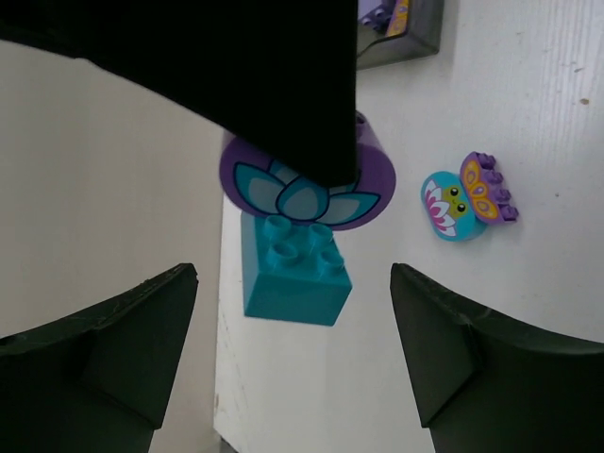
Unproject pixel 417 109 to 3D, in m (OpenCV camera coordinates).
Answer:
(0.113, -0.123, 0.367)

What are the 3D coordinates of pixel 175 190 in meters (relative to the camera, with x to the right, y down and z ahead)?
(-0.200, -0.064, 0.567)

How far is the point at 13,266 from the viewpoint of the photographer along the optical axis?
440 millimetres

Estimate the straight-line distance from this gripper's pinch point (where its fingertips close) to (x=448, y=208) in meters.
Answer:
0.214

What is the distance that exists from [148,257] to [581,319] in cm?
52.4

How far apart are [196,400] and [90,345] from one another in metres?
0.644

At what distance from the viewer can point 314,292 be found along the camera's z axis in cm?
11.5

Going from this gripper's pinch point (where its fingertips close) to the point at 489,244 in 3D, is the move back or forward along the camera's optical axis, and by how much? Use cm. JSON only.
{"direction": "forward", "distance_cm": 17.3}

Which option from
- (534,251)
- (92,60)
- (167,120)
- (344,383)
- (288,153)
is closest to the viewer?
(92,60)

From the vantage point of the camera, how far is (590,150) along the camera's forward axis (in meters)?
0.269

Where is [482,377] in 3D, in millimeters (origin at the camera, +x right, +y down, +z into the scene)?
(36, 29, 74)

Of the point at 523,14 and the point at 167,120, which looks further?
the point at 167,120

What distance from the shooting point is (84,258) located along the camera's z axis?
1.614 ft

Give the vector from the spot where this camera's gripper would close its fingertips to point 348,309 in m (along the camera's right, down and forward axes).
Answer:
(0.058, 0.075, 0.287)

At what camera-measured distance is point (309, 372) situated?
489 millimetres

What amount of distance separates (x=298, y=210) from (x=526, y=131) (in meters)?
0.260

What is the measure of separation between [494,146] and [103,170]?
1.543ft

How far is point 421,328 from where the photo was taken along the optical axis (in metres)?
0.112

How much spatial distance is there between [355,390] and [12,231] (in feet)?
1.470

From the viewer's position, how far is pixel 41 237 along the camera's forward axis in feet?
1.494

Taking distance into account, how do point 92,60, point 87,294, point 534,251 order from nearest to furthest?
point 92,60 → point 534,251 → point 87,294

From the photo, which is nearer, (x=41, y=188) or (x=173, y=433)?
(x=41, y=188)

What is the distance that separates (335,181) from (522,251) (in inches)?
9.99

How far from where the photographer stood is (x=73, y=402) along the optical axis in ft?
0.242

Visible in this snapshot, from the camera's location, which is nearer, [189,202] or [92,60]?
[92,60]

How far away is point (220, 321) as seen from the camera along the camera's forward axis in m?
0.645

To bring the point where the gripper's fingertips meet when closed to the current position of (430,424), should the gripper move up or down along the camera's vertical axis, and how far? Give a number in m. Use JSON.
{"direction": "down", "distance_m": 0.039}
